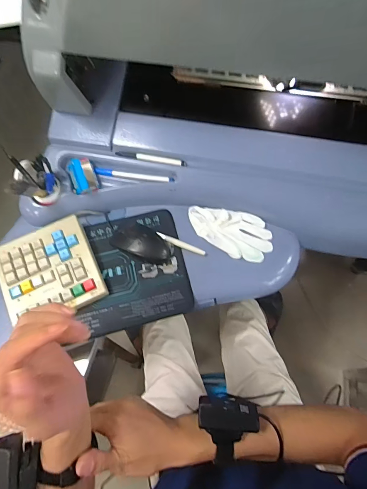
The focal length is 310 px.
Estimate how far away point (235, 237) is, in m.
0.560
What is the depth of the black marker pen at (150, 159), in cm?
56.9
